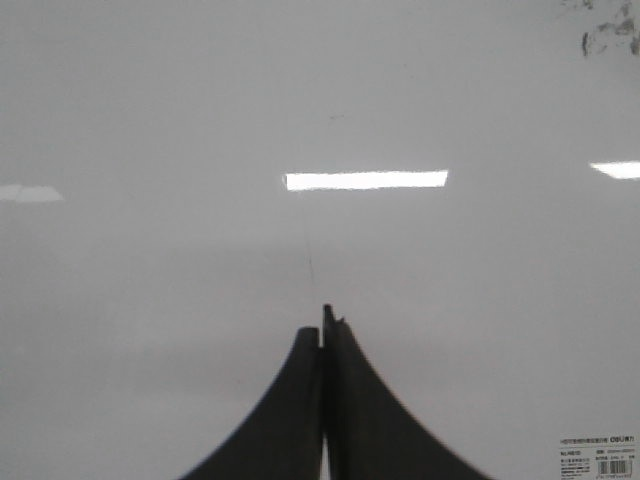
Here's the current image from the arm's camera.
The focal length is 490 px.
At what distance from the camera does the whiteboard located at (x=150, y=120) appear? Answer in a sentence. The distance from the camera to the whiteboard located at (x=150, y=120) comes out to 31.4 cm.
At what distance from the camera does the spot at (x=330, y=235) appear? Answer in a sentence. The distance from the camera to the spot at (x=330, y=235) comes out to 31.3 cm.
At what distance from the camera does the printed label located at (x=598, y=454) appear? Answer in a sentence. The distance from the camera to the printed label located at (x=598, y=454) comes out to 31.4 cm.
At what distance from the camera does the spot at (x=617, y=106) appear? Answer in a sentence. The distance from the camera to the spot at (x=617, y=106) comes out to 31.0 cm.
At what distance from the camera does the spot at (x=366, y=226) appear? Answer in a sentence. The distance from the camera to the spot at (x=366, y=226) comes out to 31.2 cm.
